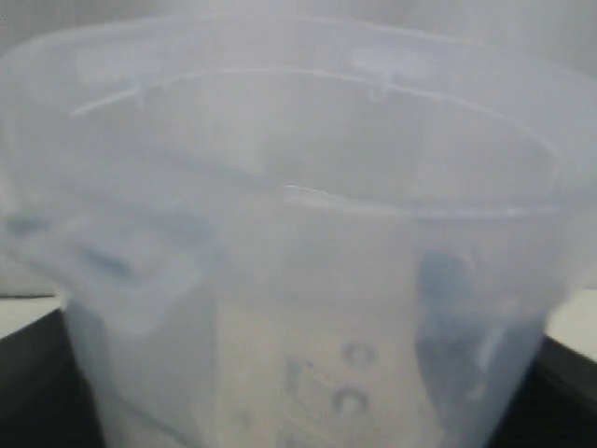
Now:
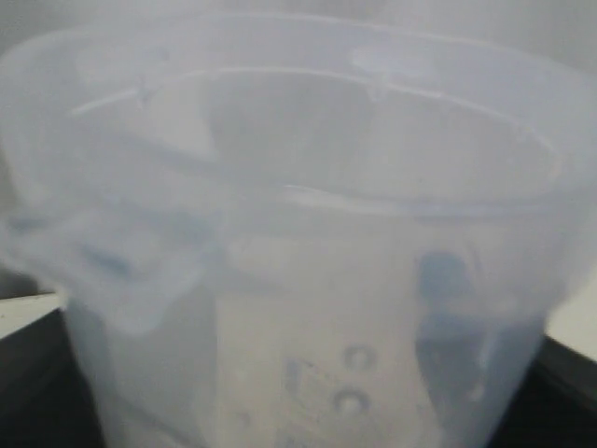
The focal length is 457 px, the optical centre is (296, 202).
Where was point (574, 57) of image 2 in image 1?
out of view
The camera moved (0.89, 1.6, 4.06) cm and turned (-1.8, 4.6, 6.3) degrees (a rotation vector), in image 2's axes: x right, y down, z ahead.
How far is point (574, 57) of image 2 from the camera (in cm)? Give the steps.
Match in image 1: out of view, so can't triangulate
Estimated depth ≈ 29.2 cm
